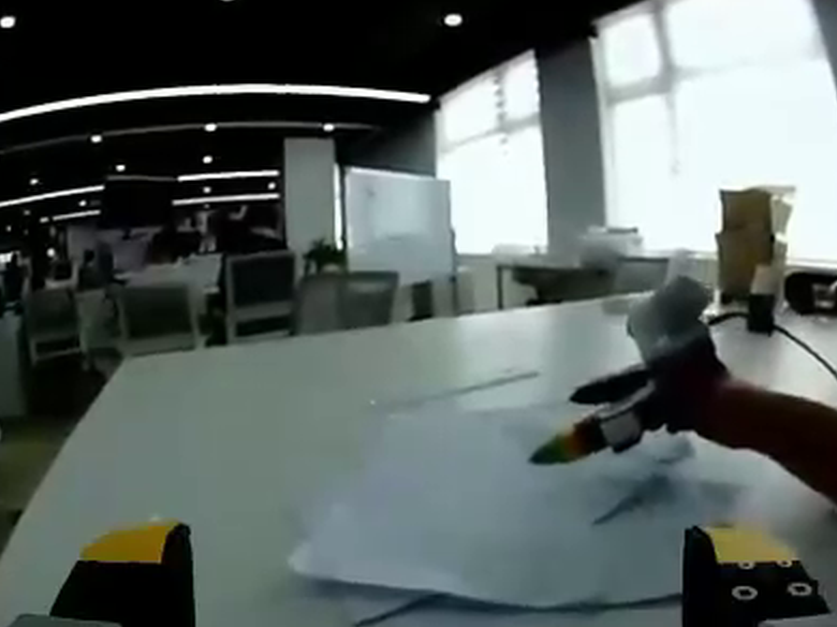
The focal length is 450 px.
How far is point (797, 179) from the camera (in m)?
1.722
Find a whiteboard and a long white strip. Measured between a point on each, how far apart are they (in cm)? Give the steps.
Whiteboard: pixel (400, 232), depth ≈ 234.7 cm
Long white strip: pixel (200, 89), depth ≈ 327.5 cm
Gap across the image ≈ 248.5 cm
Depth gap = 327.5 - 234.7 = 92.8 cm
Straight-line distance = √(gap across the image² + depth gap²) = √(248.5² + 92.8²) = 265.3 cm
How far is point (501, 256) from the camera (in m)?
3.892
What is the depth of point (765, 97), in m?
1.763
